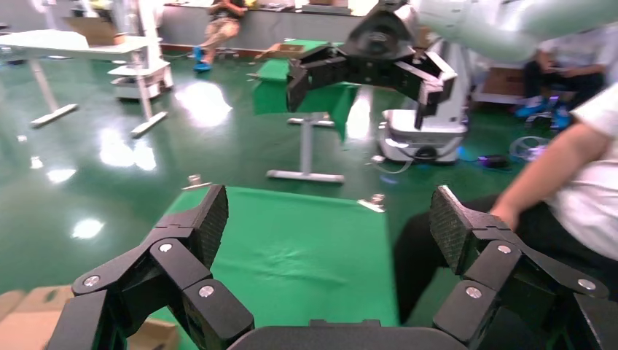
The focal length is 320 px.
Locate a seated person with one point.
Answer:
(576,181)

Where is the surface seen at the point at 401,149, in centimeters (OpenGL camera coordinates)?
(65.1, 20.6, -224.3)

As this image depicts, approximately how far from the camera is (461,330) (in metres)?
0.07

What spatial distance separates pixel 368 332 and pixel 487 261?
5.1cm

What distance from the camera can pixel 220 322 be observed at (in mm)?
77

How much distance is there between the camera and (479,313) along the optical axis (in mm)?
77

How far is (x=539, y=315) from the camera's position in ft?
0.32

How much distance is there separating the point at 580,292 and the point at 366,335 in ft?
0.22

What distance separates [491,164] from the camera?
7.473ft

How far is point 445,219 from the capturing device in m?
0.14

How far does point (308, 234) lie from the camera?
34.51 inches

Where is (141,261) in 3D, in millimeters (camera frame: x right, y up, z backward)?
(-55, -27, -104)

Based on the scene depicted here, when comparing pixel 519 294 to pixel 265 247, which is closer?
pixel 519 294

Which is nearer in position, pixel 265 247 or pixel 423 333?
pixel 423 333

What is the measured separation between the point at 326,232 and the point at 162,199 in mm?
1329

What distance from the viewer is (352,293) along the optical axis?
71.7 cm

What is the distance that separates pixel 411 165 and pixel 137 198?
5.967 feet
